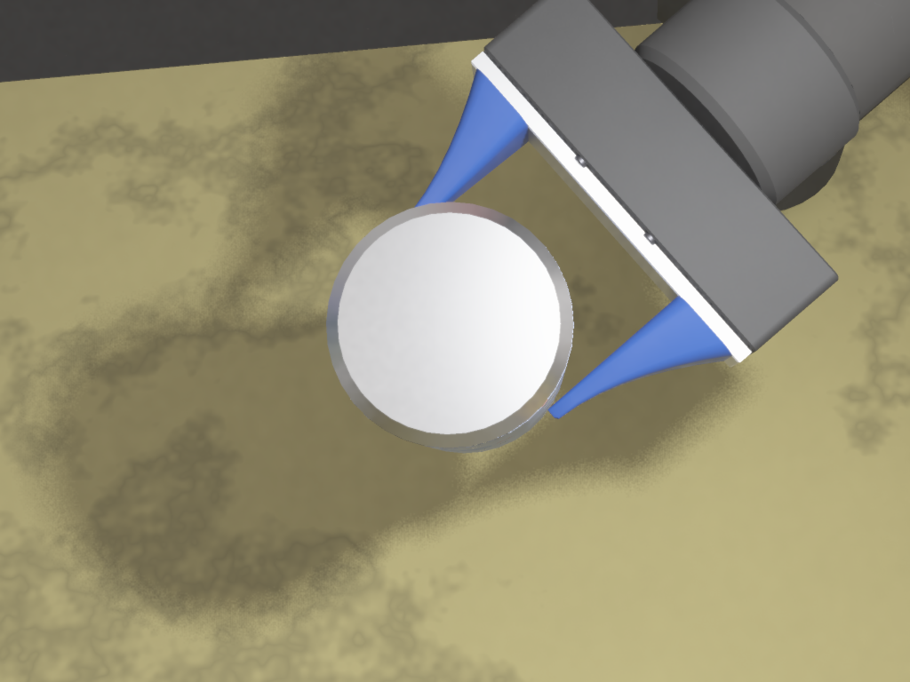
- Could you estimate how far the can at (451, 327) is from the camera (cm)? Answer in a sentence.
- Measured from the camera, the can at (451, 327) is 43.8 cm away.
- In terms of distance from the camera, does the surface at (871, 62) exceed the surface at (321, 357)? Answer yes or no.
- no
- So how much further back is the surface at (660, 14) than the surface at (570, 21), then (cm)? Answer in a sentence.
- The additional distance from the camera to the surface at (660, 14), beyond the surface at (570, 21), is 23.6 cm.
